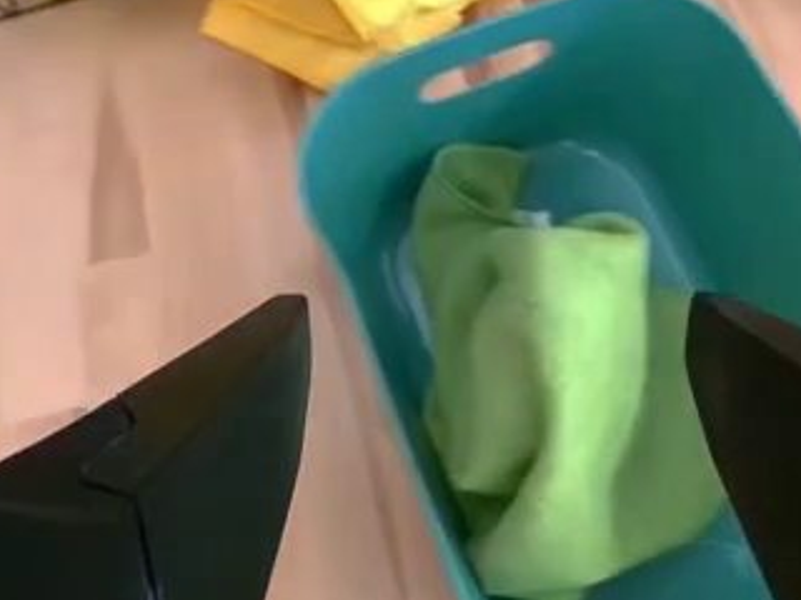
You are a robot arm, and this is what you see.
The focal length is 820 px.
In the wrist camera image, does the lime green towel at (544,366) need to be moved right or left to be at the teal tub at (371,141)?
Left.
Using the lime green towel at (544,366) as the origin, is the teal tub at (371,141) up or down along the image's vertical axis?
Up.
